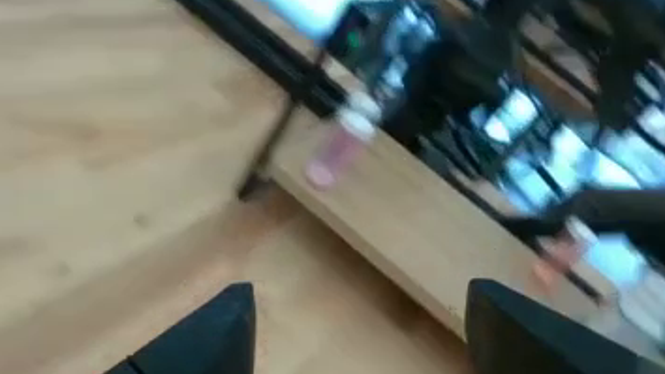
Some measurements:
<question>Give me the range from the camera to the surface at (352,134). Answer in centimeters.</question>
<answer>About 44.5 cm from the camera.</answer>
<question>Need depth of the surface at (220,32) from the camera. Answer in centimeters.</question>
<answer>Around 71.3 cm.</answer>
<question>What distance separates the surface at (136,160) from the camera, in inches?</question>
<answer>Maybe 17.7 in.</answer>
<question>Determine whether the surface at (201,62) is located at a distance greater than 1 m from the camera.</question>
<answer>Nope.</answer>
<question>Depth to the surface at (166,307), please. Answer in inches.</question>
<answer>It's about 14.2 in away.</answer>
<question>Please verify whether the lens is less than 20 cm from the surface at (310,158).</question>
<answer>Nope.</answer>
